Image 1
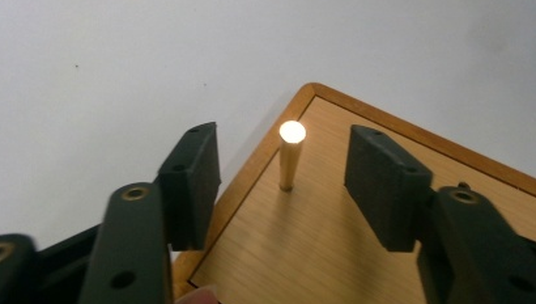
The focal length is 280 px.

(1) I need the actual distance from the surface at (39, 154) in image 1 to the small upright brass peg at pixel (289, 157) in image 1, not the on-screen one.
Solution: 134 millimeters.
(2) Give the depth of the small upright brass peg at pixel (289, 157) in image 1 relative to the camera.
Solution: 98 millimeters.
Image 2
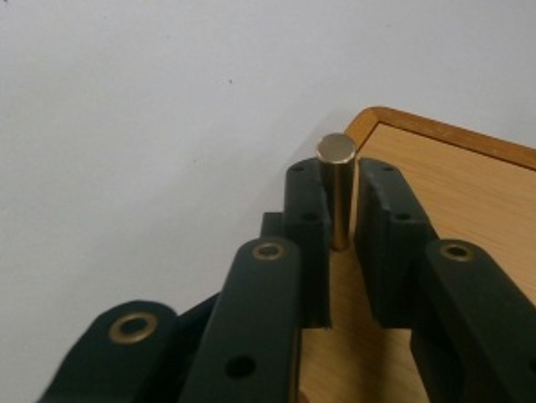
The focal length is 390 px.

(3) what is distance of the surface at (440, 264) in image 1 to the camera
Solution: 65 millimeters.
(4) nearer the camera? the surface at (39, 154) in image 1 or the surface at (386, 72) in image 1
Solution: The surface at (39, 154) in image 1.
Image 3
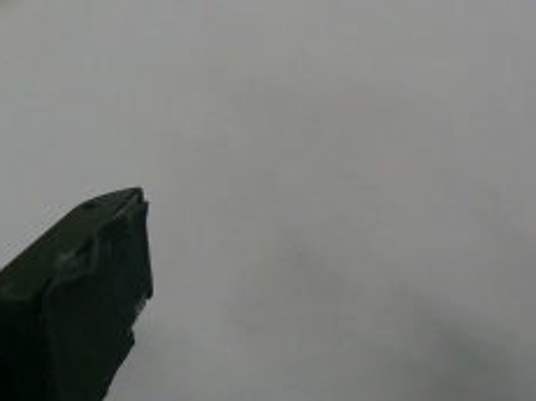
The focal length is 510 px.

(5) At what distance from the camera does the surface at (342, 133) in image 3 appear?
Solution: 157 millimeters.
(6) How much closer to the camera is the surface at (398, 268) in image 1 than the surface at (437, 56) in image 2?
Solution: 90 millimeters.
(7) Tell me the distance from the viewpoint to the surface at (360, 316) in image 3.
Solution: 128 millimeters.
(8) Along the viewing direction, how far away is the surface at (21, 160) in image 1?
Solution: 142 millimeters.
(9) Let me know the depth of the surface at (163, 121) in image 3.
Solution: 162 millimeters.
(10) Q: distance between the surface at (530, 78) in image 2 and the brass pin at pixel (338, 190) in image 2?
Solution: 182 millimeters.
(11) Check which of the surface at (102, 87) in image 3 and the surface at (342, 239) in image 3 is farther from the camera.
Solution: The surface at (102, 87) in image 3.
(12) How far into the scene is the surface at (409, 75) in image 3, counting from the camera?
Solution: 169 millimeters.
